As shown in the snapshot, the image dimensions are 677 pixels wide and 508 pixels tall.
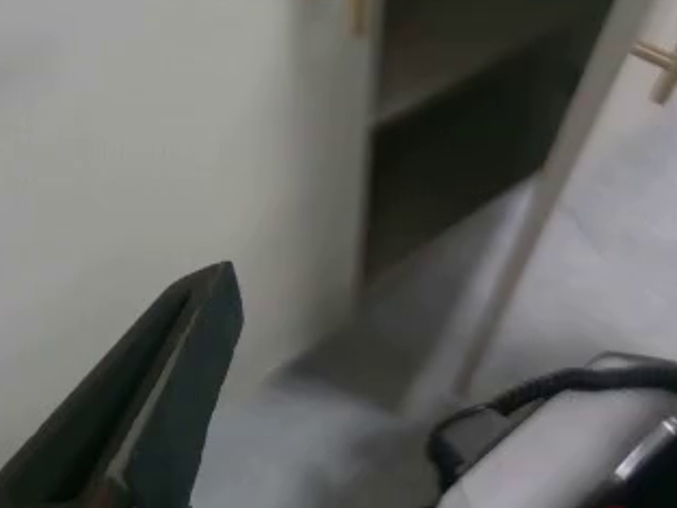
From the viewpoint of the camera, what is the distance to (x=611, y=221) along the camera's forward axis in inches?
40.64

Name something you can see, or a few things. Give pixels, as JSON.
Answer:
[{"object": "open cabinet", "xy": [455, 48]}]

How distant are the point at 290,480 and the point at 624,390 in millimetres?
391

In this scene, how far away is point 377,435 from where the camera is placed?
0.842 m

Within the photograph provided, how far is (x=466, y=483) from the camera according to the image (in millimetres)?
578

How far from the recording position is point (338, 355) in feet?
2.906

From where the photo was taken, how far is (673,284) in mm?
997

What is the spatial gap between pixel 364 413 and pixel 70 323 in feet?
1.413

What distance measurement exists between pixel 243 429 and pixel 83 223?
445mm

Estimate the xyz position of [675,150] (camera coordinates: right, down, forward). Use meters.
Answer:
(0.559, -0.175, 1.114)

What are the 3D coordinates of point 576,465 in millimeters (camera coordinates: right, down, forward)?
(213, 191, 597)

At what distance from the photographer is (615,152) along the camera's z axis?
3.582 ft

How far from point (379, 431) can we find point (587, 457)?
30.1 cm

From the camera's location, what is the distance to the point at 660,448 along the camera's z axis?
2.011 feet

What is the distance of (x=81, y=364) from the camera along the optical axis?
549mm
